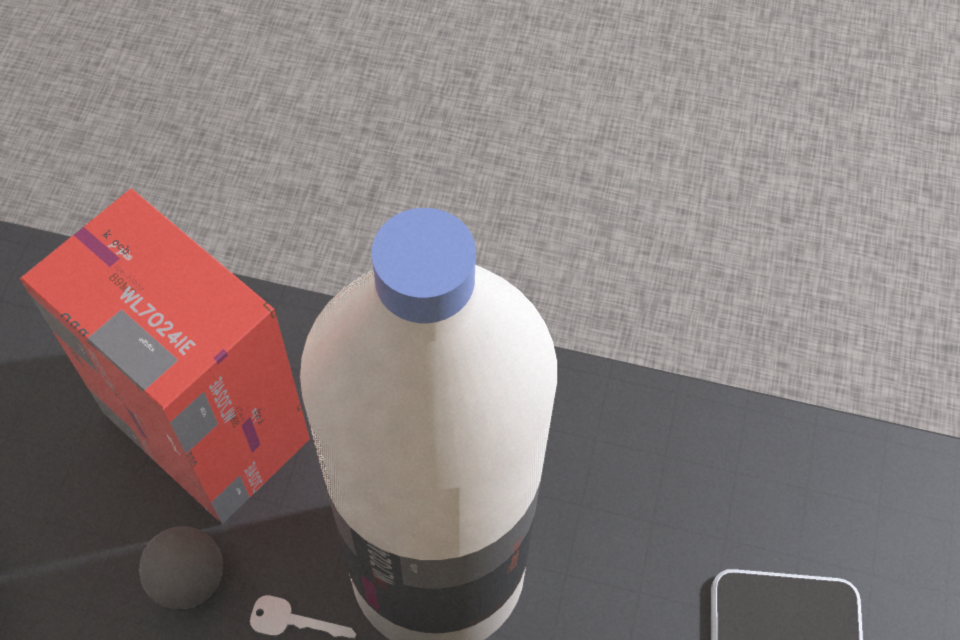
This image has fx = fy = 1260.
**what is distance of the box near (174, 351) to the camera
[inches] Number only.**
20.7

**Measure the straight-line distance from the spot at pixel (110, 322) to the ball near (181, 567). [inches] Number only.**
5.2

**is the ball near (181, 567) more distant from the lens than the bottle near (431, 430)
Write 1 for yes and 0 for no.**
1

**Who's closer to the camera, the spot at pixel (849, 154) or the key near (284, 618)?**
key near (284, 618)

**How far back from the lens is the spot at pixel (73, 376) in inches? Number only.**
26.9

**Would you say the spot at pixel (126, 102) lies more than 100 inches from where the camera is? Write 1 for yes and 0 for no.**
0

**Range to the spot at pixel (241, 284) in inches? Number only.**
21.3

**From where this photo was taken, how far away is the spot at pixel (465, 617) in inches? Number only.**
22.3

